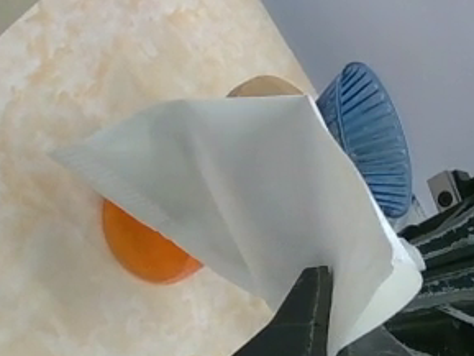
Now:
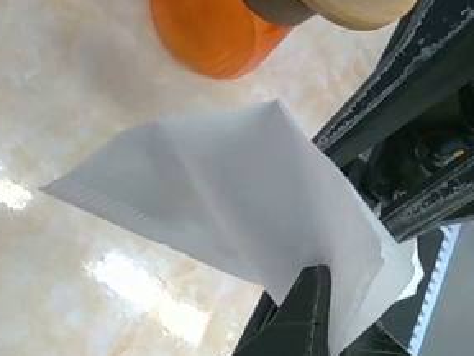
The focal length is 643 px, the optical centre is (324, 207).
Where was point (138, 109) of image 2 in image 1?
[75, 304]
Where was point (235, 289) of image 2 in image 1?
out of view
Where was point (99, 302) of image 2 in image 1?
out of view
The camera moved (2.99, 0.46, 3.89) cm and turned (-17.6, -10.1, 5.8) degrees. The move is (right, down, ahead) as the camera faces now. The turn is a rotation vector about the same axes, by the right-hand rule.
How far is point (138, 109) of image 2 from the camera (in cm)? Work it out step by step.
In image 1: (75, 304)
Lens distortion: small
With the camera's turn undone = (75, 304) rotated by (17.6, 10.1, -5.8) degrees = (200, 123)
Parallax in x = 200 - 138 = 62 px
Pixels from centre = 200 - 324 = -124 px
Depth = (focal length · move right - pixels from centre · move ahead) / parallax = (643 · 2.99 - (-124) · 3.89) / 62 = (1922.57 - (-482.36)) / 62 = 2404.93 / 62 = 38.8 cm
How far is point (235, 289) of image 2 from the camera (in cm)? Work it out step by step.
In image 1: out of view, so can't triangulate
Estimated depth ≈ 41.6 cm
